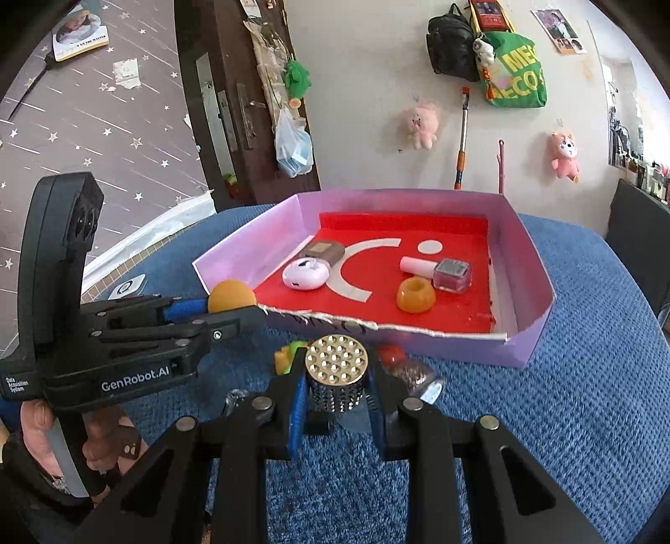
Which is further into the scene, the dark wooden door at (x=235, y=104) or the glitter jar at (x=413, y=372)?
The dark wooden door

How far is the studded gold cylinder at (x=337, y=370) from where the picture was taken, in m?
0.099 meters

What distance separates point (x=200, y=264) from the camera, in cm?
24.9 centimeters

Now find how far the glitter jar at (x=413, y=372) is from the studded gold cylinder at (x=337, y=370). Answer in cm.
7.3 centimeters

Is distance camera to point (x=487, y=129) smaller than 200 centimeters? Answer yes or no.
Yes

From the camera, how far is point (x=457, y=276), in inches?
8.8 inches

